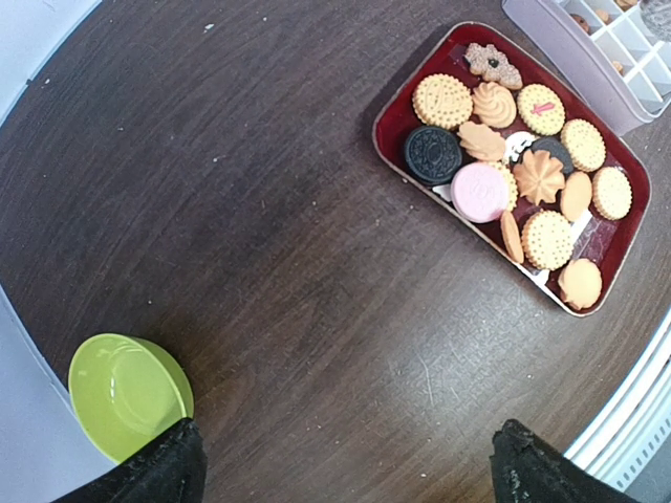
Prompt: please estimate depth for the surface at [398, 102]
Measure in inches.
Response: approximately 9.9 inches

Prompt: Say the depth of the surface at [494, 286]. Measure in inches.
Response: approximately 10.3 inches

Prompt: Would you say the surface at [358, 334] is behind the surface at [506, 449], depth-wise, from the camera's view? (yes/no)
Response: yes

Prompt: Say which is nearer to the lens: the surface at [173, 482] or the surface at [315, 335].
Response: the surface at [173, 482]

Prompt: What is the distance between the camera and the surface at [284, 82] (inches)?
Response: approximately 10.5 inches

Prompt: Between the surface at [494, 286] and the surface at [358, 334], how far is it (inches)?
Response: approximately 4.5 inches

